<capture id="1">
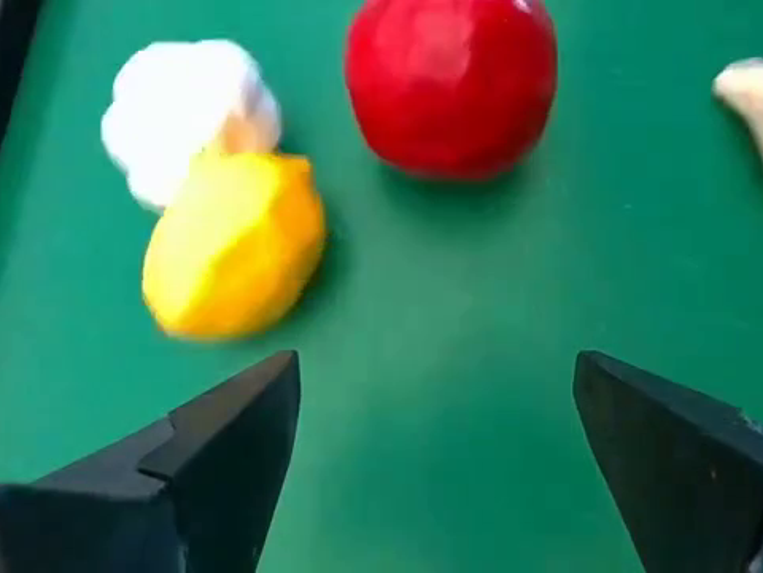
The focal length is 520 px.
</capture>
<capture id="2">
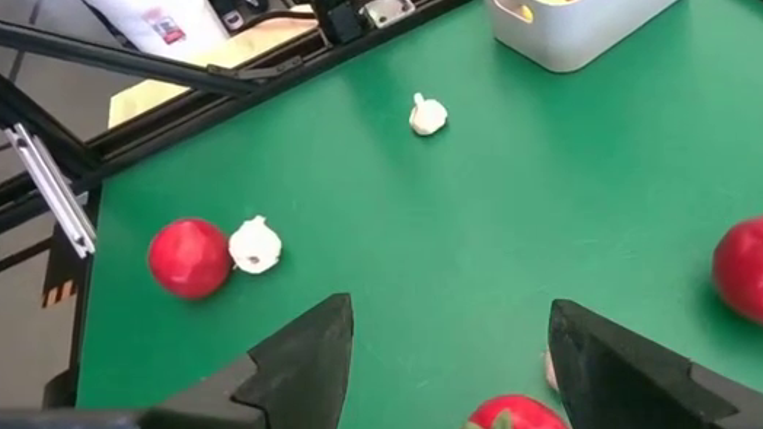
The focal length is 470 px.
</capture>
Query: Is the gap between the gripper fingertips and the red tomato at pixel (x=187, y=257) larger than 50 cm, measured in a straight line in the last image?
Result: No.
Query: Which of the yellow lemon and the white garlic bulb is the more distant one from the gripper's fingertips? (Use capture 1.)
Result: The white garlic bulb.
